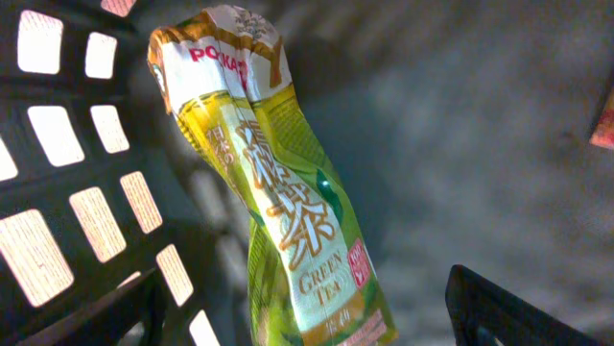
the snack bag located at <216, 56> lateral position vs fingertips (centimeters; positive means right) ... -2.5
forward distance from the jaw tips along the gripper's pointing direction to the snack bag located at <216, 56> (centimeters) ... 2.1
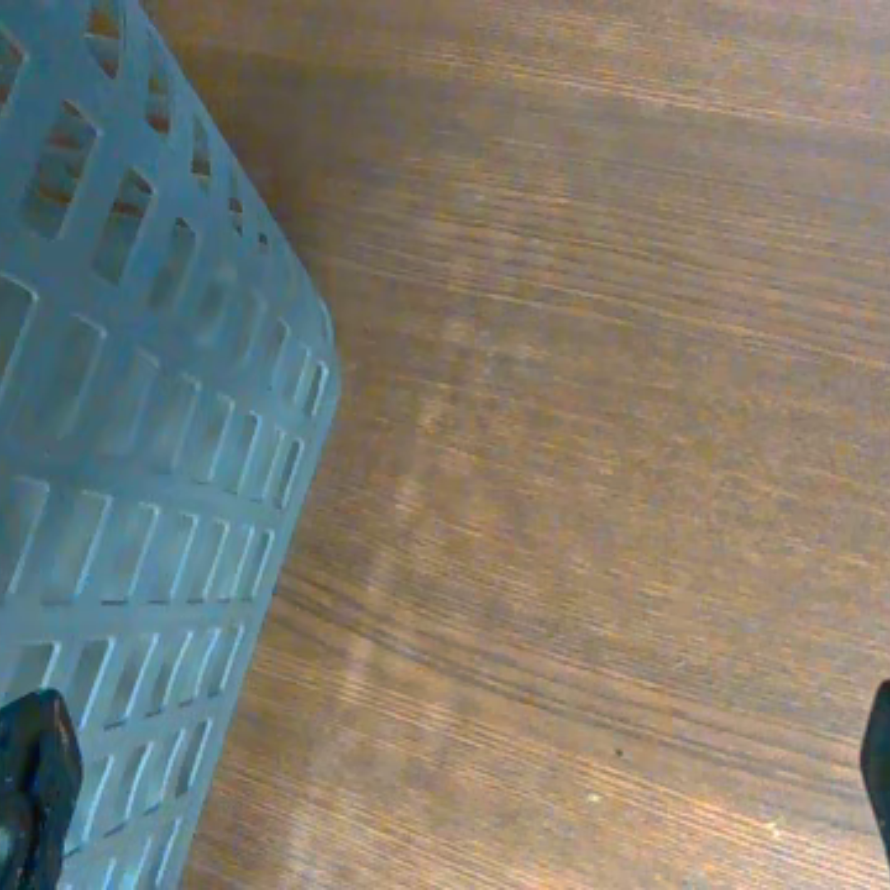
the grey slotted basket located at <11, 359> lateral position vs fingertips (centimeters; count right as positive) ... -9.2
forward distance from the jaw tips along the gripper's pointing direction to the grey slotted basket located at <11, 359> (centimeters) ... 7.8
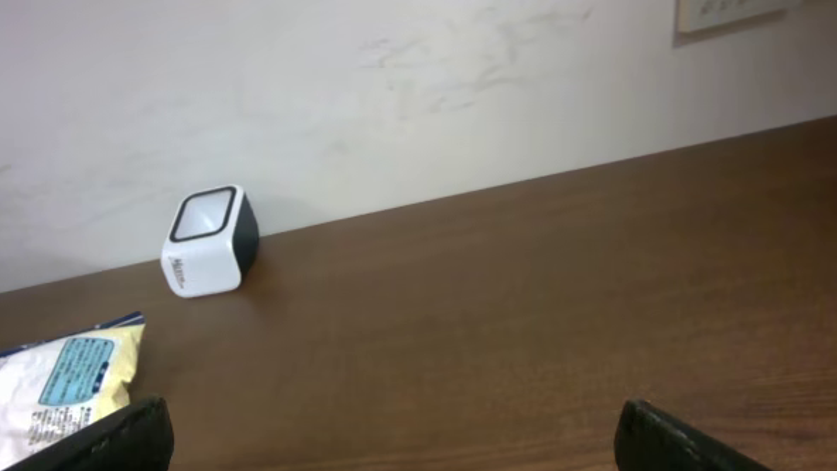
the snack bag located at <23, 398> lateral position vs fingertips (centimeters; use signs: + is right) ... -26.5
forward distance from the jaw tips along the gripper's pointing direction to the snack bag located at <23, 398> (centimeters) ... 17.9
